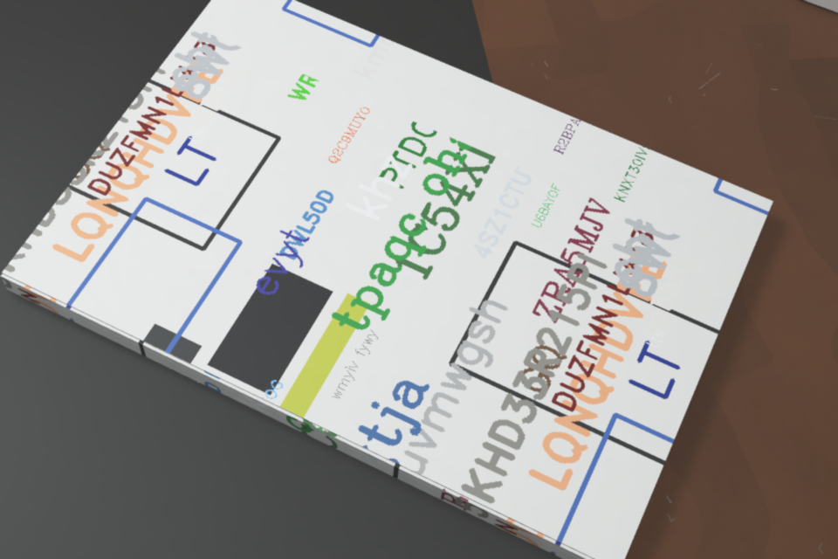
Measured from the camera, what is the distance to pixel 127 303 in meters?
0.45

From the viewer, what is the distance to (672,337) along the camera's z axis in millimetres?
459

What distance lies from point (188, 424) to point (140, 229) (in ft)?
0.25

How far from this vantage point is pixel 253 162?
1.592 feet

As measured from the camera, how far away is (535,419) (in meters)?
0.44

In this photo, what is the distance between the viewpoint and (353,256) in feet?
1.53

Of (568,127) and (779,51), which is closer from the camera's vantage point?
(568,127)

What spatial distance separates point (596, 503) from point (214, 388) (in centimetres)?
13.8

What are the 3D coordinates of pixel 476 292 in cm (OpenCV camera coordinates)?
(2.1, 0.5, 46.3)

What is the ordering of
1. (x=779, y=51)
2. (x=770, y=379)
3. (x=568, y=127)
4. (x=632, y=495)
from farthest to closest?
(x=779, y=51) → (x=568, y=127) → (x=770, y=379) → (x=632, y=495)

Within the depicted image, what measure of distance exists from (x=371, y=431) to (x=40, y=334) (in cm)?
12.5

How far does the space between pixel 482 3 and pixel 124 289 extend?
0.20m

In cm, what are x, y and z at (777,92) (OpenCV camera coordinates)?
(14.9, -7.8, 53.1)

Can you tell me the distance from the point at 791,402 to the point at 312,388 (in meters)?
0.17

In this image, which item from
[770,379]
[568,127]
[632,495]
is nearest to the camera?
[632,495]

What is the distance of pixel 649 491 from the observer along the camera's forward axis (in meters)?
0.43

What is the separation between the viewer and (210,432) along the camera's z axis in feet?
1.45

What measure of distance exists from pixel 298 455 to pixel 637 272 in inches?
5.55

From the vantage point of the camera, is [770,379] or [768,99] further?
[768,99]

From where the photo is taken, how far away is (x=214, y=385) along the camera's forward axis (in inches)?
17.56

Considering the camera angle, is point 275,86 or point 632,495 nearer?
point 632,495

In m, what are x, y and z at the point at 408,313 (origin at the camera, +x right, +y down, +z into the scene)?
(-0.004, 0.012, 0.457)

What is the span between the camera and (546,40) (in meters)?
0.54
